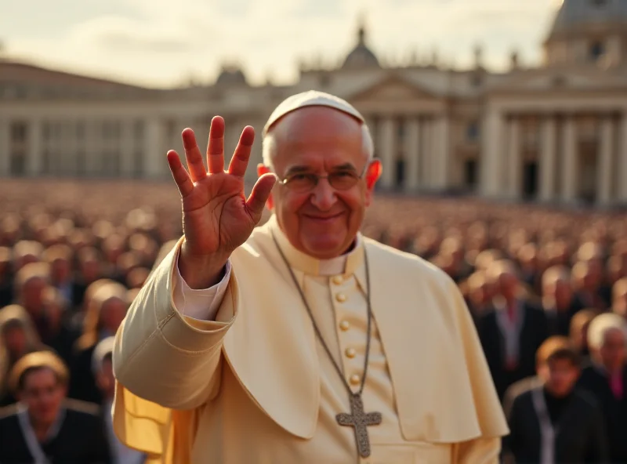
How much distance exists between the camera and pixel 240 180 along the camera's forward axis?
263 centimetres

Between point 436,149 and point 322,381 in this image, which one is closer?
point 322,381

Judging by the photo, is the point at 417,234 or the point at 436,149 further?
the point at 436,149

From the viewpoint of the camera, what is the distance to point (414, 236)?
1844 centimetres

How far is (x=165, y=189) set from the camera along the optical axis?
1873 inches

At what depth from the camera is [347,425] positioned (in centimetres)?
304

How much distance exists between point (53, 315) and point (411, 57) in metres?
72.1

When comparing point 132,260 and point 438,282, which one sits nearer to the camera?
point 438,282

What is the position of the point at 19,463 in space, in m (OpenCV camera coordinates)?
(-1.92, 1.51, 5.59)

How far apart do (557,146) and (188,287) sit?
70.5 metres

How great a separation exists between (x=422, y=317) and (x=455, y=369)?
0.79 ft

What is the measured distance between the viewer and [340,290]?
134 inches

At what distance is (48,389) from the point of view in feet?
18.5

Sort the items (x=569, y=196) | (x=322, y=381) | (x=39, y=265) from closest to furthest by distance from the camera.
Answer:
1. (x=322, y=381)
2. (x=39, y=265)
3. (x=569, y=196)

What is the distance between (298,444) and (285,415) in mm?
114

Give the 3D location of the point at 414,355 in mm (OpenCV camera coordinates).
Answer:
(389, 473, 3279)

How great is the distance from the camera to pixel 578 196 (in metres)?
69.2

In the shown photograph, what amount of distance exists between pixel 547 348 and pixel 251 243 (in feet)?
12.3

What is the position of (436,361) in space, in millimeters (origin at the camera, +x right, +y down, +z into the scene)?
(478, 503, 3316)

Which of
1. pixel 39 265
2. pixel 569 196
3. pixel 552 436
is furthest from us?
pixel 569 196

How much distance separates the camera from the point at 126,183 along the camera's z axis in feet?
216

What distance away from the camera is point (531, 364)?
8945 mm

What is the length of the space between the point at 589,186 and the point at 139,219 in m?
57.2
